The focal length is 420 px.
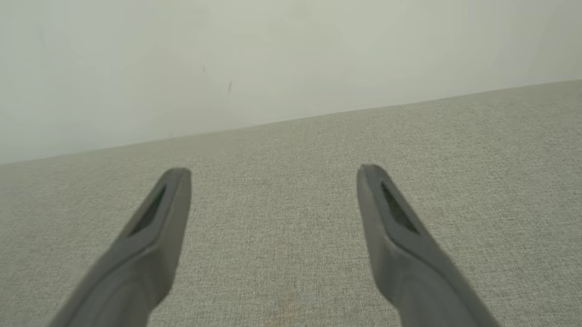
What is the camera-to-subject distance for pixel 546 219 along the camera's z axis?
26.1cm

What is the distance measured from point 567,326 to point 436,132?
216mm

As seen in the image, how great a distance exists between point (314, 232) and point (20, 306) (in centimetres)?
20.6

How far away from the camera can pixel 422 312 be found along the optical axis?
0.237ft

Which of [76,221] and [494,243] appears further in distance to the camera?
[76,221]

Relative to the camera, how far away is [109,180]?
0.412 meters

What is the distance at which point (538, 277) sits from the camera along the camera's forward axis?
0.735ft

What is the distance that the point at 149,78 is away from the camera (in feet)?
2.148

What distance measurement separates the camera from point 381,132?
0.404 metres

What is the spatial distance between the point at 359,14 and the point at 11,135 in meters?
0.621

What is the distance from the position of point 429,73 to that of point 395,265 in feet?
1.954

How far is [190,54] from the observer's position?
2.080 feet

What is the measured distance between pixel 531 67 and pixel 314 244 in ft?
1.698

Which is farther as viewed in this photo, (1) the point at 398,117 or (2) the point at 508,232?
(1) the point at 398,117

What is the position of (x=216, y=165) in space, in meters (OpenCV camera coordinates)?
(-0.072, 0.002, 0.401)

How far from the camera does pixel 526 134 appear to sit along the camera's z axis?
359 millimetres

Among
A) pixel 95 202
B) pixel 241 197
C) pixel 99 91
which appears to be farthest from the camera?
pixel 99 91

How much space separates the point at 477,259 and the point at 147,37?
56.1cm

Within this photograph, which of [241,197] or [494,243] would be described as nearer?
[494,243]

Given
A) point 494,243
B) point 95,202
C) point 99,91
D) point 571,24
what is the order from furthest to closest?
1. point 99,91
2. point 571,24
3. point 95,202
4. point 494,243

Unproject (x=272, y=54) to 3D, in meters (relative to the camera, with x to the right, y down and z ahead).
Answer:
(-0.027, -0.165, 0.627)

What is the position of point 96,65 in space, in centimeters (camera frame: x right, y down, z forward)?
(-30.5, -15.5, 64.9)

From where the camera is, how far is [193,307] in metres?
0.248
